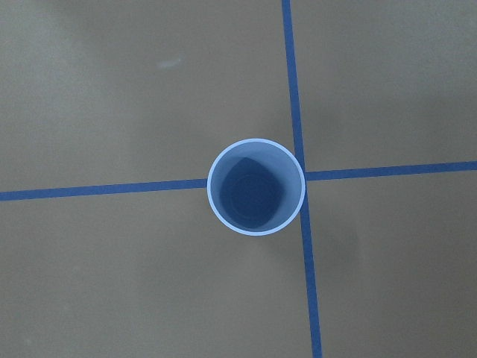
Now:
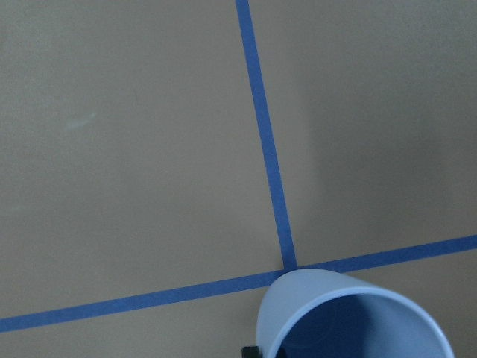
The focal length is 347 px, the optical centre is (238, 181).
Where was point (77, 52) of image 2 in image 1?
[171, 16]
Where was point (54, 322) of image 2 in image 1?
[137, 193]
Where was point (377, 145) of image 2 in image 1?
[367, 98]
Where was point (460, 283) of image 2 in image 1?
[414, 195]
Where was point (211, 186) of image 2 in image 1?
[253, 114]
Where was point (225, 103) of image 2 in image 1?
[268, 60]
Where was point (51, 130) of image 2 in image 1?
[148, 66]
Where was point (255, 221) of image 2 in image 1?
[280, 140]
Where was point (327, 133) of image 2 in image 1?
[334, 87]
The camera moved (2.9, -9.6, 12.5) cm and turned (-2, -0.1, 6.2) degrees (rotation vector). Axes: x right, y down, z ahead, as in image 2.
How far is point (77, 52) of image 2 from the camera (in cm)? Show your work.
In image 1: (171, 16)
Lens distortion: small
Corrected for the turn = (171, 16) rotated by (2, 0.1, -6.2) degrees = (152, 9)
Disparity in x = 152 - 77 = 75 px
Pixels from centre = 152 - 238 = -86 px
Depth = (focal length * move right - pixels from centre * move ahead) / disparity = (347 * 2.9 - (-86) * 12.5) / 75 = (1006.3 - (-1075)) / 75 = 2081.3 / 75 = 27.8 cm
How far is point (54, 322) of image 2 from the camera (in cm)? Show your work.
In image 1: (137, 193)
Lens distortion: small
Corrected for the turn = (137, 193) rotated by (2, 0.1, -6.2) degrees = (139, 192)
Disparity in y = 192 - 322 = -130 px
Pixels from centre = 192 - 181 = 11 px
Depth = (focal length * move down - pixels from centre * move ahead) / disparity = (347 * (-9.6) - 11 * 12.5) / (-130) = (-3331.2 - 137.5) / (-130) = -3468.7 / (-130) = 26.7 cm
